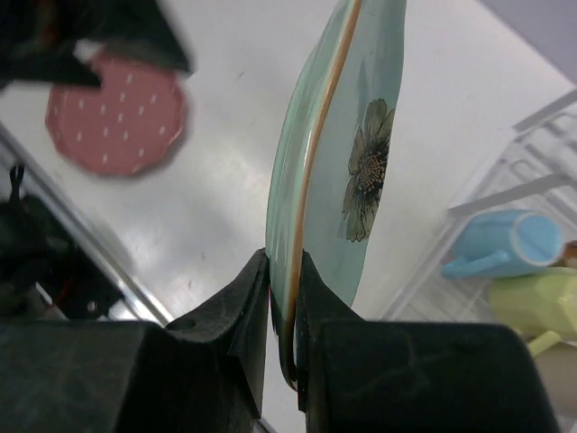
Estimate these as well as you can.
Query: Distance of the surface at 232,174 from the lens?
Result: 515 mm
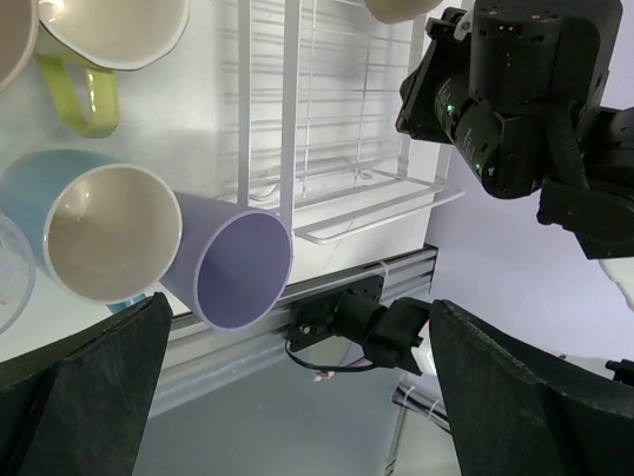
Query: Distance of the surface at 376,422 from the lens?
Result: 888 mm
